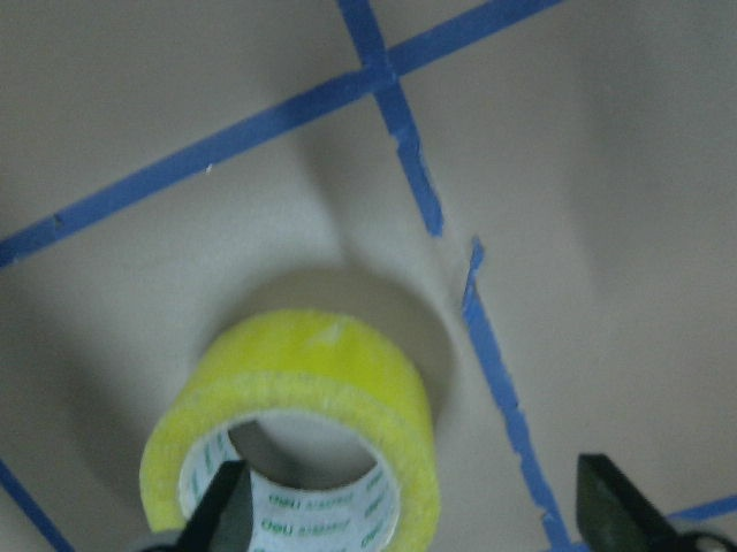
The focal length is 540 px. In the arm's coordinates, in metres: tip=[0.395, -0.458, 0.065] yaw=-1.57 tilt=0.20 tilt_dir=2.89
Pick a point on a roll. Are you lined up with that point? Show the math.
Roll: pixel (313, 365)
Where the gripper would land: (408, 417)
Gap right in the image ≈ -0.033 m
Gap up in the image ≈ 0.019 m
Image right, in the arm's axes = (cos(yaw), sin(yaw)) = (cos(-1.57), sin(-1.57)) = (0.001, -1.000)
Image up, in the arm's axes = (-sin(yaw), cos(yaw)) = (1.000, 0.001)
Move = gap right × image right + gap up × image up = -0.033 × (0.001, -1.000) + 0.019 × (1.000, 0.001) = (0.019, 0.033) m
Goal = tip + move = (0.395, -0.458) + (0.019, 0.033) = (0.414, -0.425) m
Distance to move = √(0.019² + 0.033²) = 0.038 m
Lined up (within 0.02 m)? 0.038 ≥ 0.02, so no
